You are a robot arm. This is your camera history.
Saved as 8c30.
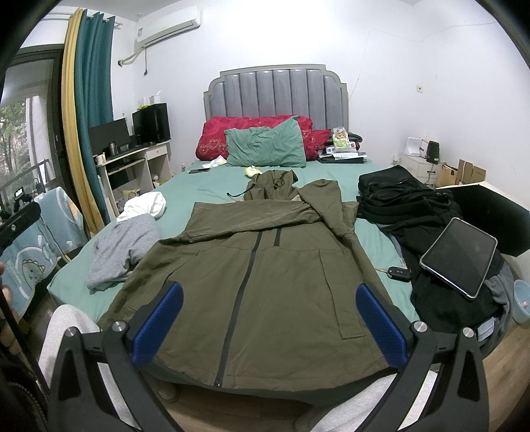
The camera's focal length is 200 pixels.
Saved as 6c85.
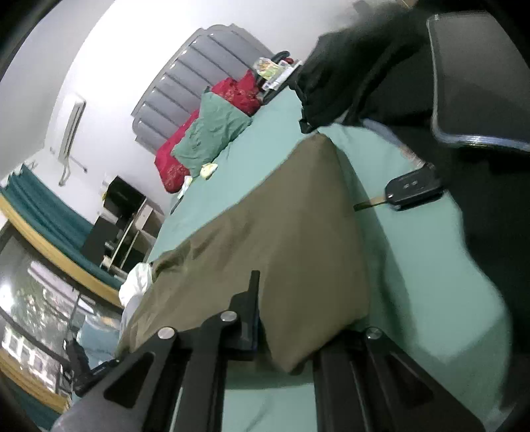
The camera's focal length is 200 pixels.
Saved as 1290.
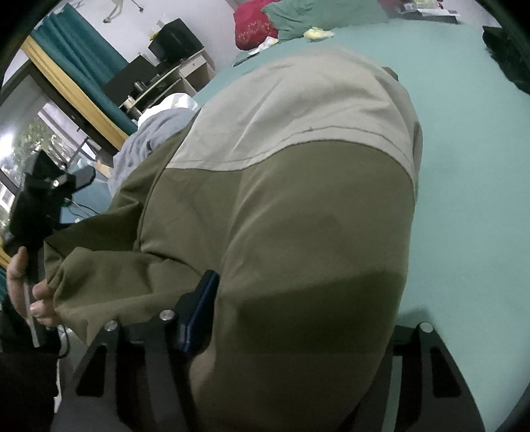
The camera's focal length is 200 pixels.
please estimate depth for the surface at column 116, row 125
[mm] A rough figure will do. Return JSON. {"result_mm": 1164}
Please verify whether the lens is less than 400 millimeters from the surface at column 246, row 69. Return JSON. {"result": false}
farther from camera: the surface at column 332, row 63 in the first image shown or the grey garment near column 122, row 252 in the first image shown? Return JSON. {"result": "surface at column 332, row 63 in the first image shown"}
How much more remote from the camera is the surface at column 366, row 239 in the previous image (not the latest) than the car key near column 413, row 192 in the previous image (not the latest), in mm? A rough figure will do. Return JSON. {"result_mm": 34}
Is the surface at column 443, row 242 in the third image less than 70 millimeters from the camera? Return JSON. {"result": false}
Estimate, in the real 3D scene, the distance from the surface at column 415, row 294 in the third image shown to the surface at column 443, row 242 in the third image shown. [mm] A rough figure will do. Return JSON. {"result_mm": 47}
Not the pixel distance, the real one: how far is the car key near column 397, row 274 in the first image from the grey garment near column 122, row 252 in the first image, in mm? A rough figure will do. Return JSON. {"result_mm": 805}
